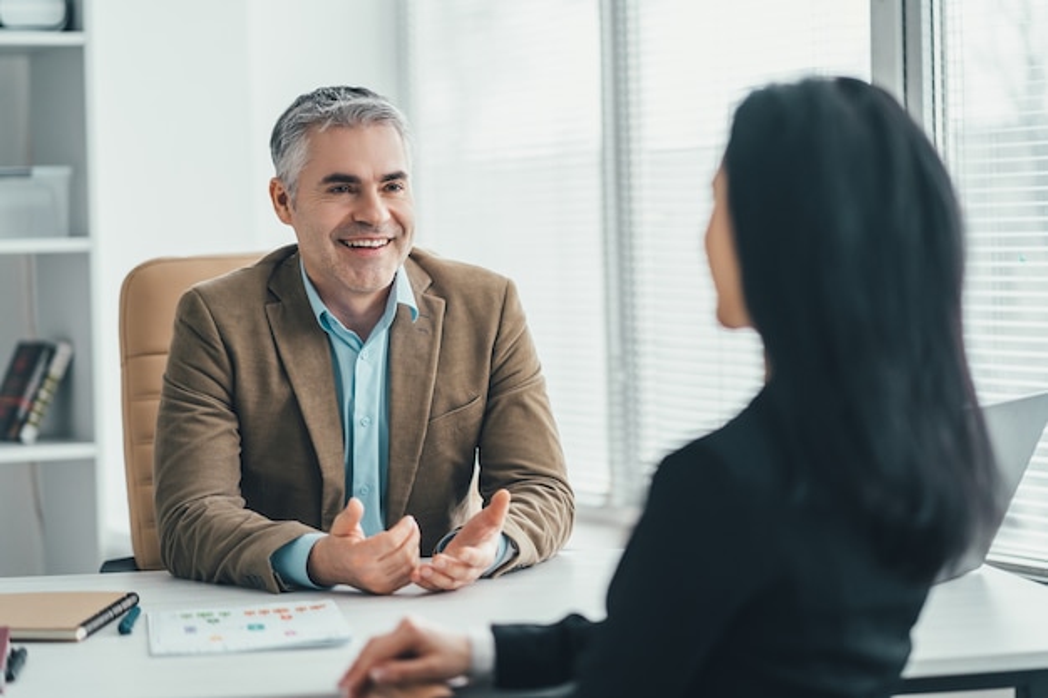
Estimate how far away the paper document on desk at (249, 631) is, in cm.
163.6
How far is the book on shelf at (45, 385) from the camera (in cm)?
327.1
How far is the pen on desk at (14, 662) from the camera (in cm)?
151.3
